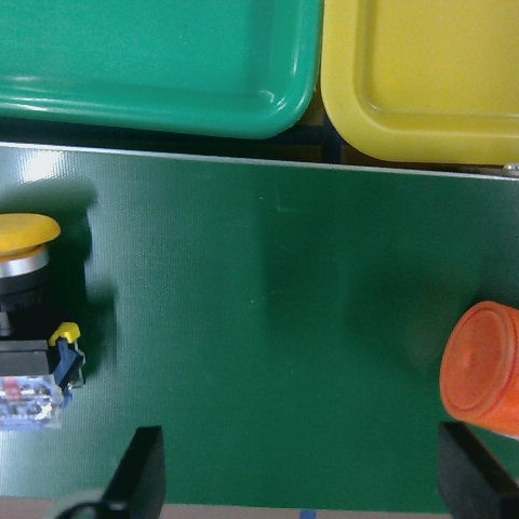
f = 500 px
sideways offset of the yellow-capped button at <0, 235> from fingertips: left by 9.8 cm
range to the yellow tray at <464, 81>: 24.9 cm
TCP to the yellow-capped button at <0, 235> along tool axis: 1.2 cm
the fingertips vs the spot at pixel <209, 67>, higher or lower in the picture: lower
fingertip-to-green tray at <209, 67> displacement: left by 3.7 cm; up by 14.1 cm; forward by 10.1 cm
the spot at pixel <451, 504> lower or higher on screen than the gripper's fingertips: lower
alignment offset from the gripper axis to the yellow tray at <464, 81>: right by 8.9 cm; up by 13.5 cm
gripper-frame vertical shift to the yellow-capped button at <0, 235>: up by 6.5 cm
